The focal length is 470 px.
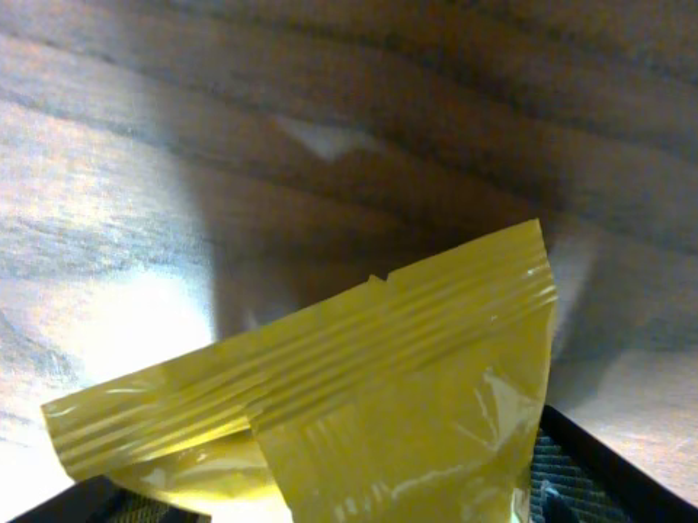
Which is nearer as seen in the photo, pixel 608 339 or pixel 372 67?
pixel 372 67

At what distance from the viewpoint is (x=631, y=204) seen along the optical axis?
0.216 ft

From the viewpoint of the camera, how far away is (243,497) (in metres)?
0.069

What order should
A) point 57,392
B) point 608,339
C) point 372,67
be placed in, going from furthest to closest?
point 57,392, point 608,339, point 372,67

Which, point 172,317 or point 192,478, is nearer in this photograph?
point 192,478

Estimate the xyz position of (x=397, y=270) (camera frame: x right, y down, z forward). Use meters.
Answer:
(0.007, 0.001, 0.071)

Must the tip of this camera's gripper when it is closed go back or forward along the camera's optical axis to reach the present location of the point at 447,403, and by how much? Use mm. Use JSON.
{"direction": "back", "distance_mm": 25}

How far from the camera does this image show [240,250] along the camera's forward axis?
8.1 cm

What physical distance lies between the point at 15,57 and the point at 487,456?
9.0cm

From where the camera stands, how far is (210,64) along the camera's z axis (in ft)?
0.208

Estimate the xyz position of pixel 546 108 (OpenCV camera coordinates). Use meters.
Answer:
(0.026, -0.020, 0.060)

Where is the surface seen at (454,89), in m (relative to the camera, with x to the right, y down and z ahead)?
(0.014, -0.022, 0.060)

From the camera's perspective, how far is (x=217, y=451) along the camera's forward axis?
68 millimetres

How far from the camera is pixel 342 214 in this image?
74mm

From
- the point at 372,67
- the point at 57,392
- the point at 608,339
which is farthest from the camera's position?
the point at 57,392

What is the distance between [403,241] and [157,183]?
40mm

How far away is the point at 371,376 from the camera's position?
0.069 m

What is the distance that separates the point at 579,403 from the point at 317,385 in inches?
2.22

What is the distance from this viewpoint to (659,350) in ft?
0.264

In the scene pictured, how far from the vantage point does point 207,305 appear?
9.0 centimetres

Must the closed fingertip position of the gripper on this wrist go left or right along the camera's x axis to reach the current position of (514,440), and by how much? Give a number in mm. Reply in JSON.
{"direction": "right", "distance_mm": 23}

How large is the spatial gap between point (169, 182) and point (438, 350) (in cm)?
4.9

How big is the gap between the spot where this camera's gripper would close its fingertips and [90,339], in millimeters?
60

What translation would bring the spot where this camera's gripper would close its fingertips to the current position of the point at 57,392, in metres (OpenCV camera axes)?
(-0.072, -0.003, 0.018)

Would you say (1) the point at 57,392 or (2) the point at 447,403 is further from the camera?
(1) the point at 57,392

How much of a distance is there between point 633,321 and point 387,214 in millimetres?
46
